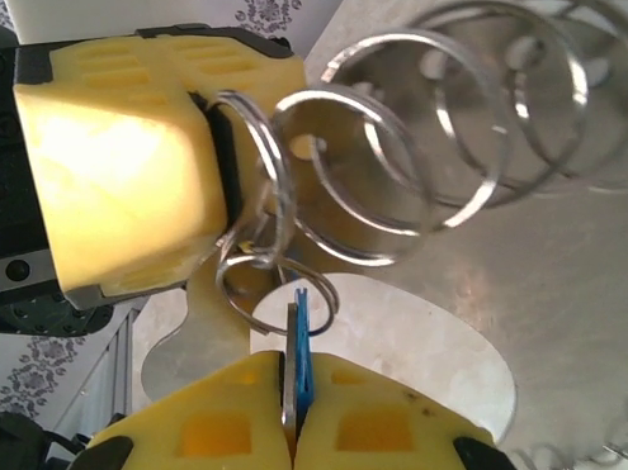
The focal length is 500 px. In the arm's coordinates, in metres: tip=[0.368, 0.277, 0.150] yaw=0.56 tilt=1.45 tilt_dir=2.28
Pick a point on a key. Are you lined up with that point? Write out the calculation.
Key: at (302, 347)
Where the gripper would land if lowered vertically: (296, 382)
Offset right in the image ≈ 0.009 m
Offset up in the image ≈ 0.000 m
Image right, in the arm's axes = (cos(yaw), sin(yaw)) = (cos(0.56), sin(0.56)) = (0.847, 0.531)
Image up, in the arm's axes = (-sin(yaw), cos(yaw)) = (-0.531, 0.847)
Move = offset right × image right + offset up × image up = 0.009 × (0.847, 0.531) + 0.000 × (-0.531, 0.847) = (0.008, 0.005) m
New position = tip + move = (0.368, 0.277) + (0.008, 0.005) = (0.376, 0.282) m
Distance to move = √(0.008² + 0.005²) = 0.009 m
Lined up (within 0.02 m)? 0.009 < 0.02, so yes
